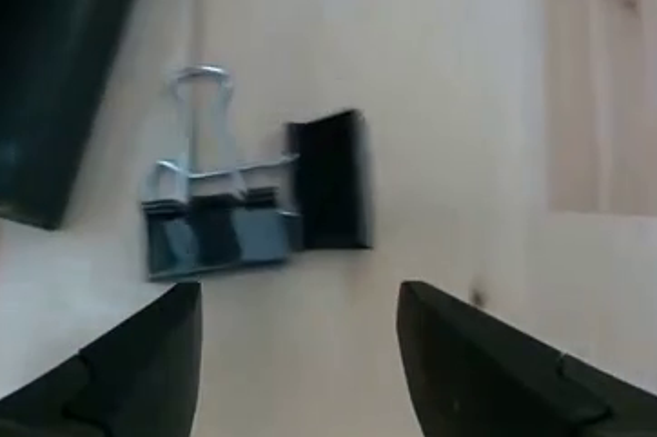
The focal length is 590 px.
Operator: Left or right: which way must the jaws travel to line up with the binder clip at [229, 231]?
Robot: Confirmed: left.
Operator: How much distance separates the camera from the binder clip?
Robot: The binder clip sits about 14.1 cm away.
